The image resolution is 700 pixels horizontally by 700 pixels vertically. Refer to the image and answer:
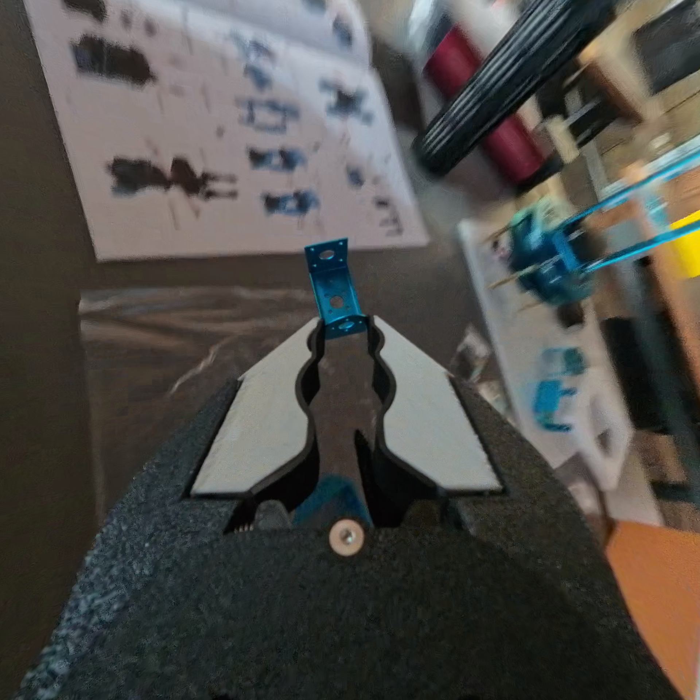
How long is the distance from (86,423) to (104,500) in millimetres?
40

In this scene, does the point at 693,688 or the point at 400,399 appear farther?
the point at 693,688

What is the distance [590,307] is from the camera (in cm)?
49.1

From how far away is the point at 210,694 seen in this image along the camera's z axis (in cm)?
3.7

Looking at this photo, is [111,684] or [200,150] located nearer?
[111,684]

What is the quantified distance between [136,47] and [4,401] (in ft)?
0.801

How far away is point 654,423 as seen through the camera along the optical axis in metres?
1.242

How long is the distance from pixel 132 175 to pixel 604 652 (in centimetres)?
27.4

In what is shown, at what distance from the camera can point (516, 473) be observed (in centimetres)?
6.6

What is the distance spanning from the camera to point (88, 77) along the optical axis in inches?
7.35

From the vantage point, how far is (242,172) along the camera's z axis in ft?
0.745

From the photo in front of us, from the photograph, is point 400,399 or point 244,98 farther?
point 244,98

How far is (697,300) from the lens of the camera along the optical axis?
0.888 m

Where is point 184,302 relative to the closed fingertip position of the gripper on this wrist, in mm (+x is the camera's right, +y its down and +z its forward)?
(-104, -15, 35)

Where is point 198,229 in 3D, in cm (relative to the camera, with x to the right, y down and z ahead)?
(-10.4, -8.2, 20.1)

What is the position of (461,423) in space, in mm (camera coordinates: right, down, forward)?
(30, 20, 79)

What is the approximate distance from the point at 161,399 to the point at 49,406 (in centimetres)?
4.7

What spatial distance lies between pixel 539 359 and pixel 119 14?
19.70 inches

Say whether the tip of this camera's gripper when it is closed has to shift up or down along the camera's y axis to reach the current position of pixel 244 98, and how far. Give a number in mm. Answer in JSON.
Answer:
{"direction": "up", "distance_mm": 191}

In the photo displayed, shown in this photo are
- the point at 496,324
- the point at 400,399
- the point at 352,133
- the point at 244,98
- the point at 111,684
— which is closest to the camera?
the point at 111,684

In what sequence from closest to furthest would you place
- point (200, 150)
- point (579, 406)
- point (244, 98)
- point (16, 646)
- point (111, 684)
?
point (111, 684) → point (16, 646) → point (200, 150) → point (244, 98) → point (579, 406)

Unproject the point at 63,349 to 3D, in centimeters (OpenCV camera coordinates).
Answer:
(-15.0, 0.0, 15.4)

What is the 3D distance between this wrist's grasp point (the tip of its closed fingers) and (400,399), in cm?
7.4

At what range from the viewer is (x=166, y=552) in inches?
2.09

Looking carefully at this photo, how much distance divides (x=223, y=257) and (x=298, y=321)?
0.068m

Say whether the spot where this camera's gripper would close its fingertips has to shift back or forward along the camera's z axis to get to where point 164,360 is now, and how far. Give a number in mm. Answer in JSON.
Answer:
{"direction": "forward", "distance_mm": 23}

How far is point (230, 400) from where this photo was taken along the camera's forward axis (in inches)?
3.39
